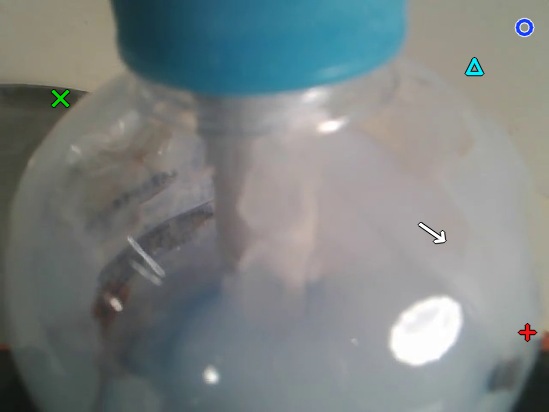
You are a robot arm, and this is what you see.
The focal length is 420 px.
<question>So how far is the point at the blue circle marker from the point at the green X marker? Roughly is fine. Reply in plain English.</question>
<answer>The straight-line distance between the point at the blue circle marker and the point at the green X marker is 401 millimetres.</answer>
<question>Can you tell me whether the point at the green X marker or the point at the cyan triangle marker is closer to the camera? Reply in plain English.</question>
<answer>Of the two, the point at the green X marker and the point at the cyan triangle marker, the one nearest the camera is the point at the green X marker.</answer>
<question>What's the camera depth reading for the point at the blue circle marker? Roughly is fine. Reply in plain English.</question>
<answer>The camera is separated from the point at the blue circle marker by 383 millimetres.</answer>
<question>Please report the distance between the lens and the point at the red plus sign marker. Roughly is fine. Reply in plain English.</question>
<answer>Relative to the camera, the point at the red plus sign marker sits at a depth of 312 millimetres.</answer>
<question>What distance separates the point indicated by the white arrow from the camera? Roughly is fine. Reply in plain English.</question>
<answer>The depth at the point indicated by the white arrow is 355 millimetres.</answer>
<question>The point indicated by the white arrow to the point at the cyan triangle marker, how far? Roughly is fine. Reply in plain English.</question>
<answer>A string stretched from the point indicated by the white arrow to the point at the cyan triangle marker would measure 186 millimetres.</answer>
